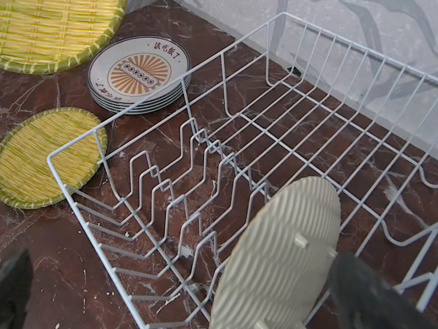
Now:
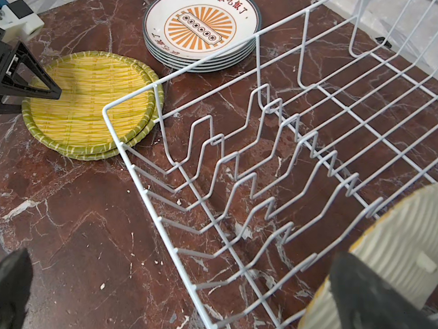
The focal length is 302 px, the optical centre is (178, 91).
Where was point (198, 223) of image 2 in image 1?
[145, 251]
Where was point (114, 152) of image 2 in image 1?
[61, 195]
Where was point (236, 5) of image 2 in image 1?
[170, 51]
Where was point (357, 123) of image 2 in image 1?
[273, 142]
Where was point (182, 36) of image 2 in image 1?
[124, 83]
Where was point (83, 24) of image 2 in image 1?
[31, 81]
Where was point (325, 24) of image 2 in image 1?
[246, 60]
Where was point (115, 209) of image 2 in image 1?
[67, 251]
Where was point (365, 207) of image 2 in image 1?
hidden
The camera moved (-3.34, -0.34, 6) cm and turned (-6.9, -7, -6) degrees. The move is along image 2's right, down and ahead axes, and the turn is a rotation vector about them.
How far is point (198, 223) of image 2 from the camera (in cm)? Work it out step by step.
Match in image 1: (145, 251)
Lens distortion: small, but non-square pixels can throw off triangulation
Estimated depth ≈ 34.6 cm
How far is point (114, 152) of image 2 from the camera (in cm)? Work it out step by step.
Match in image 1: (61, 195)
Lens distortion: small, but non-square pixels can throw off triangulation
Estimated depth ≈ 39.3 cm
